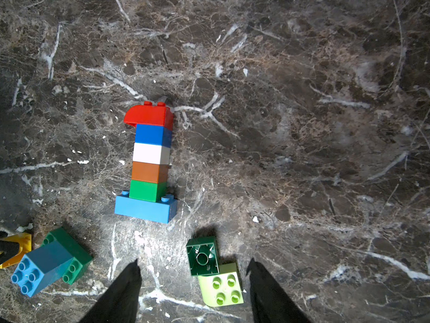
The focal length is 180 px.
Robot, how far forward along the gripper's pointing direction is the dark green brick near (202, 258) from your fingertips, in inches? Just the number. 2.9
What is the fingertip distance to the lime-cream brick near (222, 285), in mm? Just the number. 127
